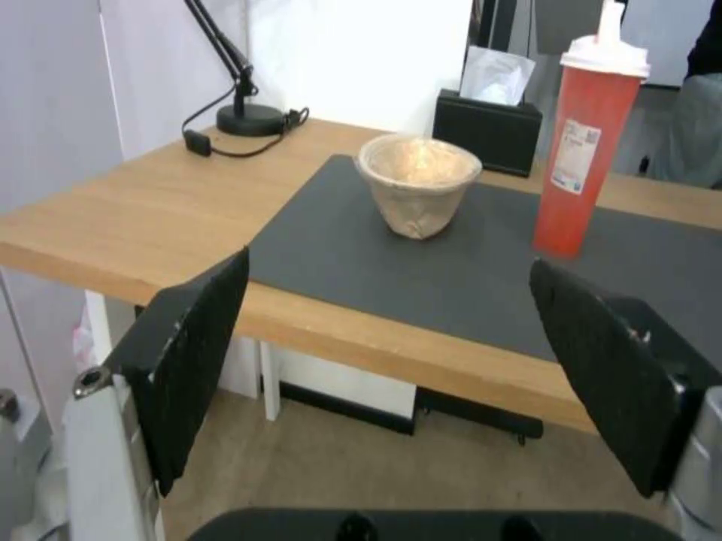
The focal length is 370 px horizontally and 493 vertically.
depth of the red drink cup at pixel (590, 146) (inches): 16
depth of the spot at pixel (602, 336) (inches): 4
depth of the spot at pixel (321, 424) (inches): 50
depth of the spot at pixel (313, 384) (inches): 51
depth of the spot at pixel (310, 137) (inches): 31
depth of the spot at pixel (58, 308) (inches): 35
